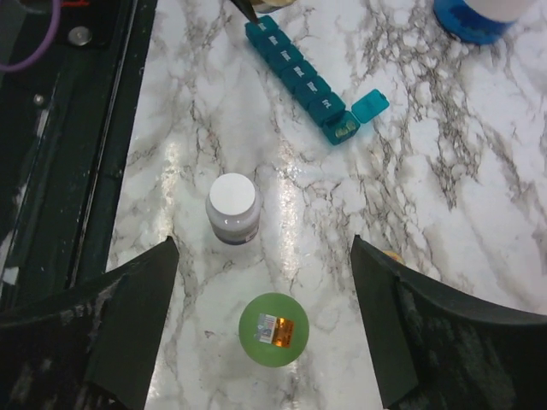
Please report the left/right offset of the green bottle seen at (273, 329) from the gripper. Answer in centimetres.
0.5 right
